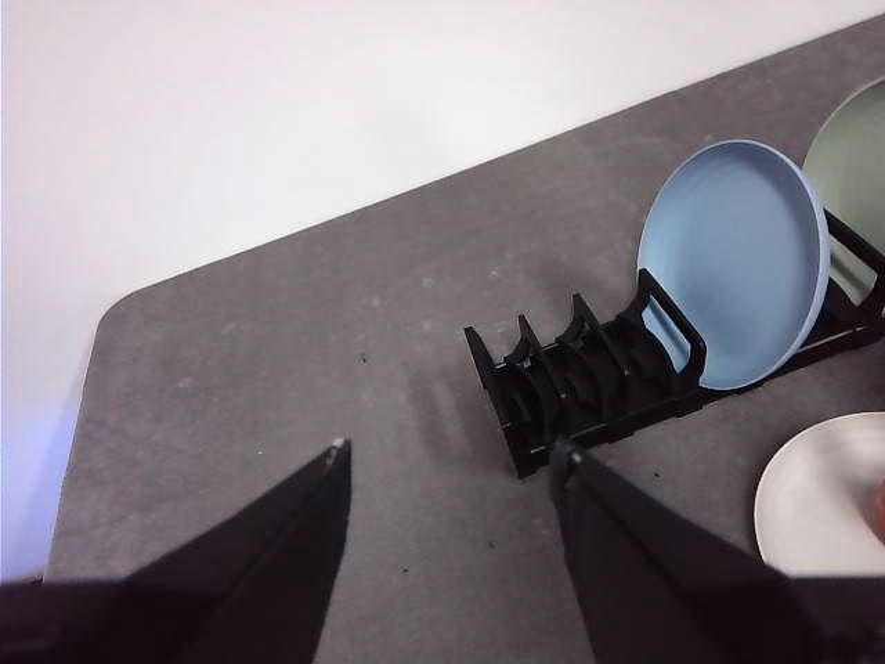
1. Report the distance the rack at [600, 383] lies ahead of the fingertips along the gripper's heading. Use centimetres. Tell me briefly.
The rack at [600, 383]: 39.0 centimetres.
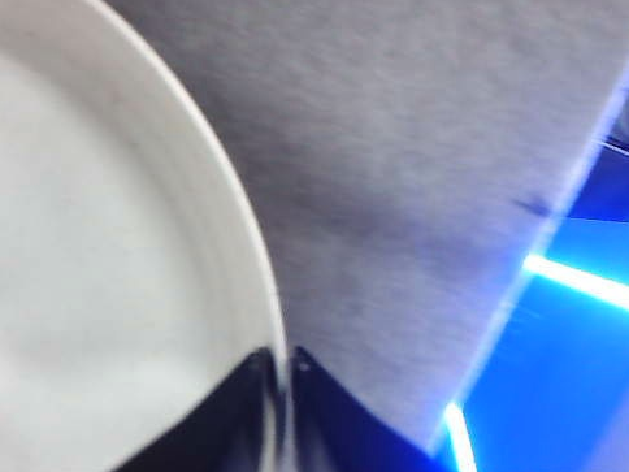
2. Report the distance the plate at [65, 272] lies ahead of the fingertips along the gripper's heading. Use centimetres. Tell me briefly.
The plate at [65, 272]: 3.0 centimetres.
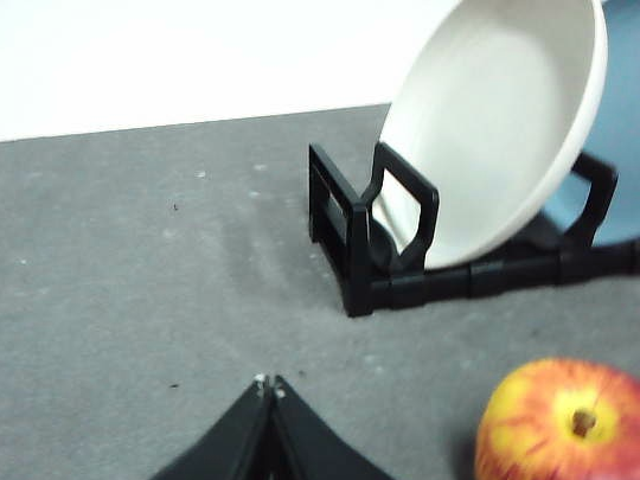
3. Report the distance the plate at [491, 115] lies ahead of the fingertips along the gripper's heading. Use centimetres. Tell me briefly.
The plate at [491, 115]: 27.8 centimetres.
